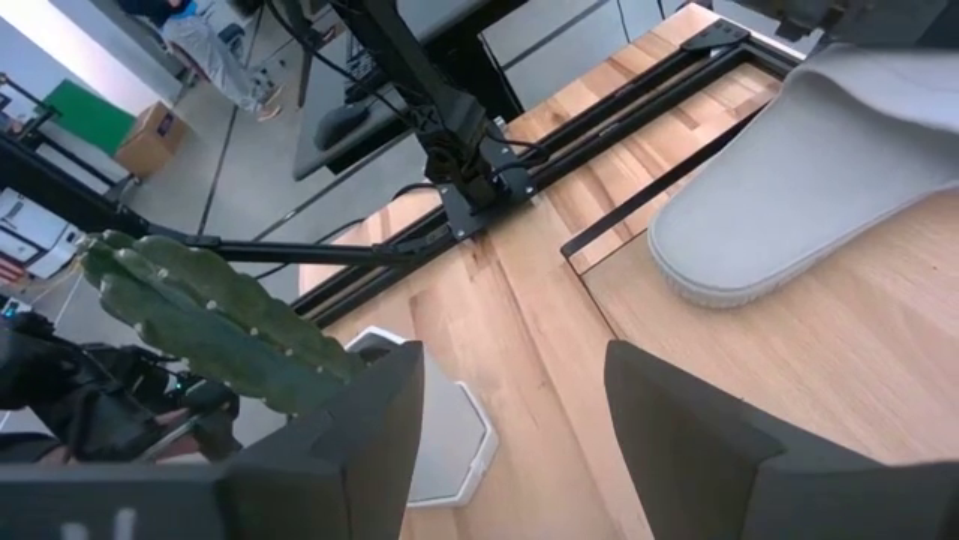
Prompt: Which way is the grey slide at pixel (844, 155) from the hand, and how far along each of the hand's axes in centimeters?
Response: Right by 19.5 cm, up by 2.4 cm, forward by 18.1 cm.

Prompt: The green cactus-like plant closer than 50 cm to the fingertips?
Response: Yes.

